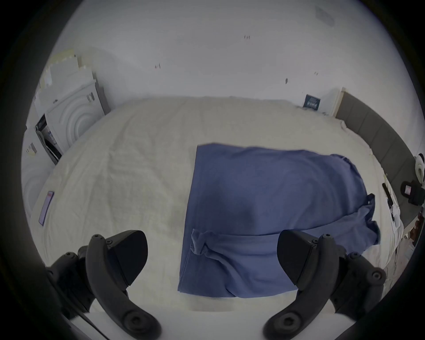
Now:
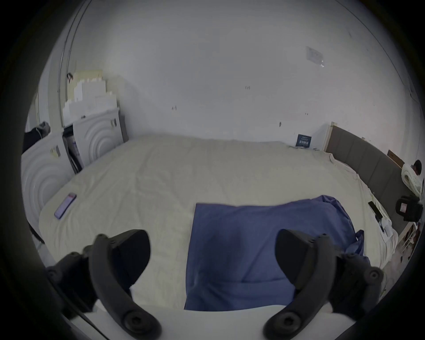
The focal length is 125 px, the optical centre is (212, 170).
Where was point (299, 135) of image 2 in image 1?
[307, 96]
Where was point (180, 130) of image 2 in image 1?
[166, 91]
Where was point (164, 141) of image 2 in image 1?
[148, 104]
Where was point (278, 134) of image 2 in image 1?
[283, 92]
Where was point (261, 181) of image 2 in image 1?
[275, 145]
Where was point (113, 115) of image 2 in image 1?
[89, 89]
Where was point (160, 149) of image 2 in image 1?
[142, 114]
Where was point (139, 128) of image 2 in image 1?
[120, 97]
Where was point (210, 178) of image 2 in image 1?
[206, 143]
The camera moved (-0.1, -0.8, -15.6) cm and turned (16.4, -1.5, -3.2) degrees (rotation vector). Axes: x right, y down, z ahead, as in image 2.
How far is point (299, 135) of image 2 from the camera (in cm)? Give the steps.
In image 1: (307, 96)
Lens distortion: too large to triangulate
Estimated depth ≈ 102.2 cm
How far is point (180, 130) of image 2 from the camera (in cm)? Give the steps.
In image 1: (166, 91)
Lens distortion: too large to triangulate
Estimated depth ≈ 114.2 cm
